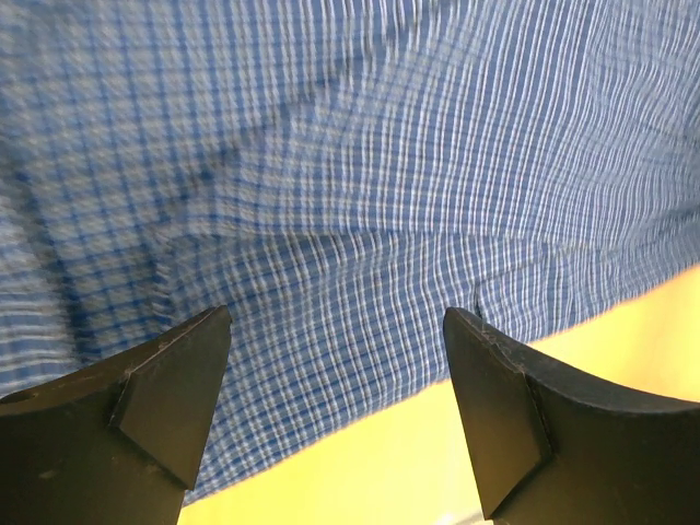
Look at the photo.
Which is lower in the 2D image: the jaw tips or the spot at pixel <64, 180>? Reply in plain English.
In the 2D image, the jaw tips appear lower than the spot at pixel <64, 180>.

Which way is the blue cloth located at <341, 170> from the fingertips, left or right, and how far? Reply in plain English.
My estimate is 1 millimeter right.

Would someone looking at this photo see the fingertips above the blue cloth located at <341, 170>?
No.

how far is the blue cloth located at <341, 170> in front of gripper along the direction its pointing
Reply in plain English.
Close to 72 millimeters.

